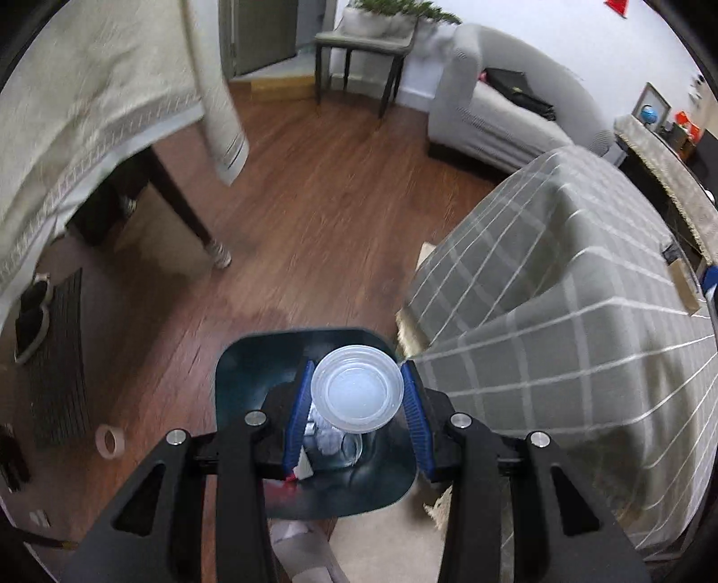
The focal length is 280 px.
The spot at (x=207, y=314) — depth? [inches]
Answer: 24.1in
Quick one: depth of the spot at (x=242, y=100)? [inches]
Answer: 47.5in
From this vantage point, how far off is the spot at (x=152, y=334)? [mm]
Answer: 560mm
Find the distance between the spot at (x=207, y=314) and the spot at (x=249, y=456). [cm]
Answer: 65.1cm
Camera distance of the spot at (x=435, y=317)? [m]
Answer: 0.284m
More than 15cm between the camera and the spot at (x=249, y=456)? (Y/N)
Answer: N
